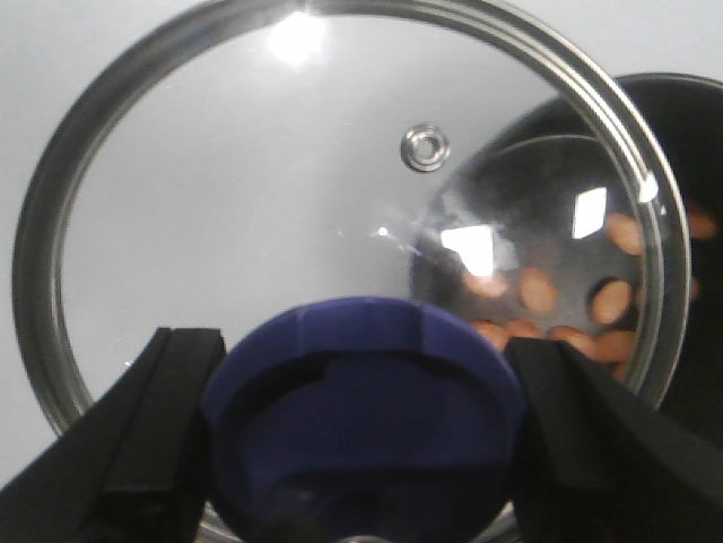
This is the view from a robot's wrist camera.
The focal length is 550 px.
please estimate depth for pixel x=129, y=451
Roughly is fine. Close to 3 inches.
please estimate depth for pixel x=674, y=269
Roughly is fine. Close to 8 inches.
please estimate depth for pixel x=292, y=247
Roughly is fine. Close to 12 inches.
